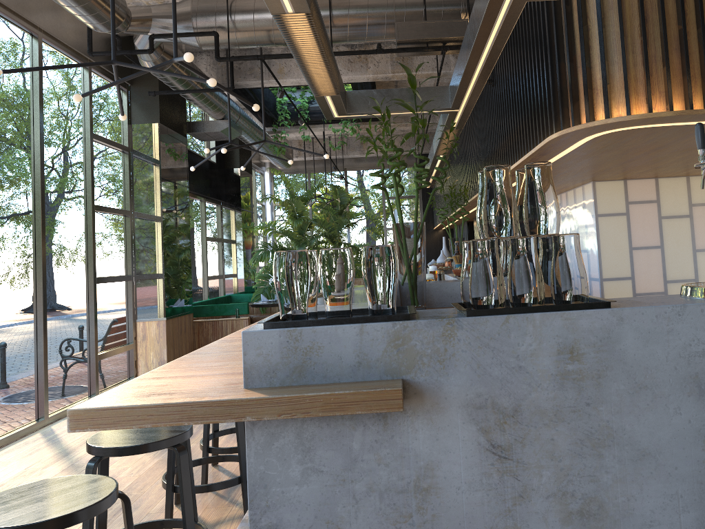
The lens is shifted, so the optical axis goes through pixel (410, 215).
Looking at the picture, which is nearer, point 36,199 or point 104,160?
point 36,199

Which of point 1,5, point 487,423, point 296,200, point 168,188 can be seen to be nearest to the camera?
point 487,423

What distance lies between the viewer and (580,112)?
3.54m

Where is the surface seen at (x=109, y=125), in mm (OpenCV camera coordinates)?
(-3662, -1101, 7433)

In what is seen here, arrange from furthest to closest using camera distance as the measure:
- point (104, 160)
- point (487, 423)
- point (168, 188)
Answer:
point (168, 188) > point (104, 160) > point (487, 423)

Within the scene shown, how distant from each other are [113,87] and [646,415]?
7.67 meters

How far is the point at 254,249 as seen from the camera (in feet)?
39.1

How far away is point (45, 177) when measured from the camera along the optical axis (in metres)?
6.00

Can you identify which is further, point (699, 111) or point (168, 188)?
point (168, 188)

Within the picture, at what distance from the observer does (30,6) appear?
5.74m

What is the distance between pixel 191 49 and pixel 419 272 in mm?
6509

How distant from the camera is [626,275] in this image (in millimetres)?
6183

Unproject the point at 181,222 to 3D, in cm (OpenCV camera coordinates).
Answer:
(-318, 9, 848)

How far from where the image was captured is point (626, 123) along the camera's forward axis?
334cm

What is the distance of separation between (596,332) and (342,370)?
0.69m

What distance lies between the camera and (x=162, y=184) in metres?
7.85

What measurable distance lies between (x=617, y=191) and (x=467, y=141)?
7.66 ft

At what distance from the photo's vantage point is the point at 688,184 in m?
6.26

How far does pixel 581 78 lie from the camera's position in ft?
11.6

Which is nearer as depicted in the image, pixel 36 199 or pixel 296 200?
pixel 36 199

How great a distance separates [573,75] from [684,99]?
61cm

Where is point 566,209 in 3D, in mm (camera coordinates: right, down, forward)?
(1844, -69, 7221)

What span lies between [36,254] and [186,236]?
2897 mm
